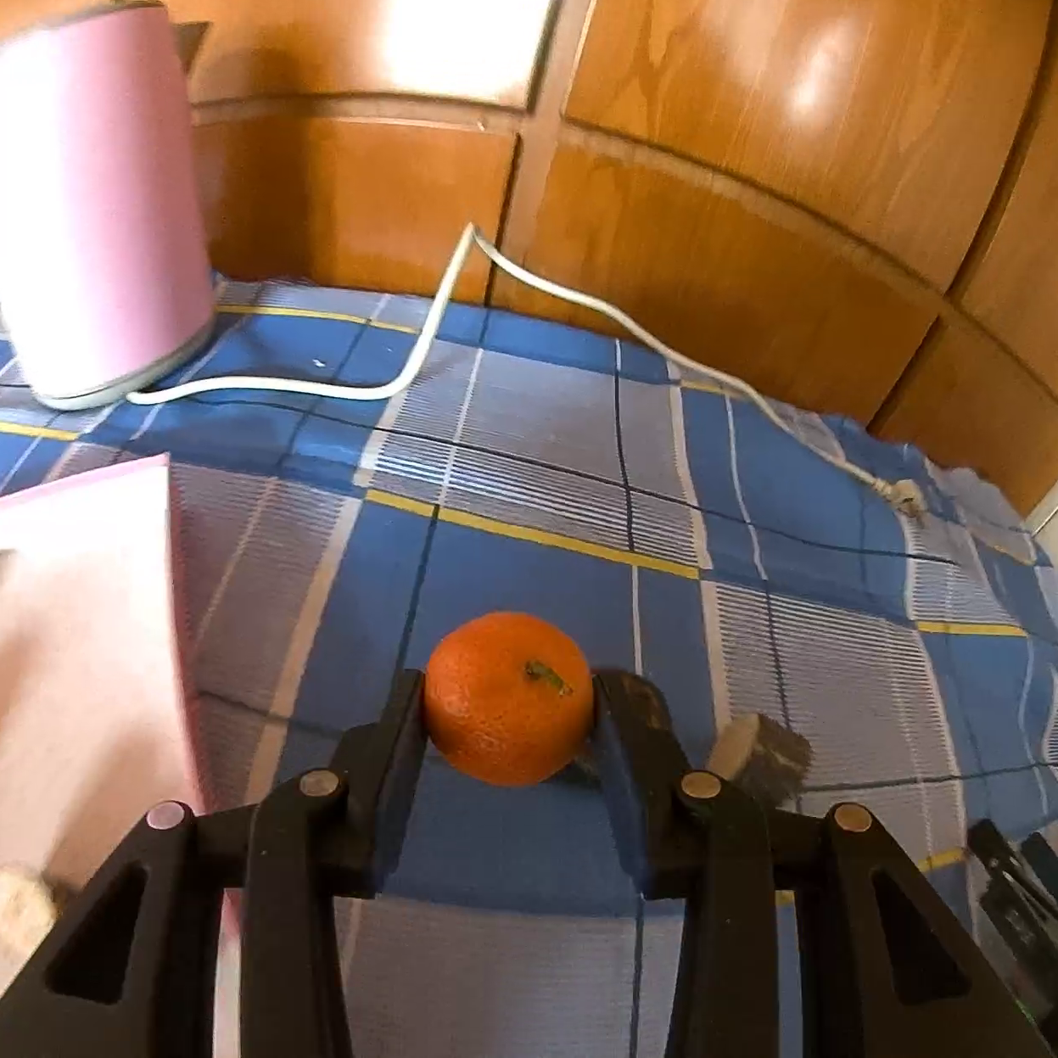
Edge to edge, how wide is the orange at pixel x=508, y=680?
3.4 centimetres
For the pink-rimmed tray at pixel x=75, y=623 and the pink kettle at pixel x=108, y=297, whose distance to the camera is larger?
The pink kettle
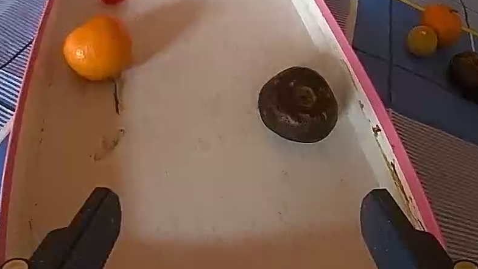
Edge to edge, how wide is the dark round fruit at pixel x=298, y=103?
4.3 centimetres
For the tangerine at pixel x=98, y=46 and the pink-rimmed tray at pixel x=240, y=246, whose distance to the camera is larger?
The tangerine
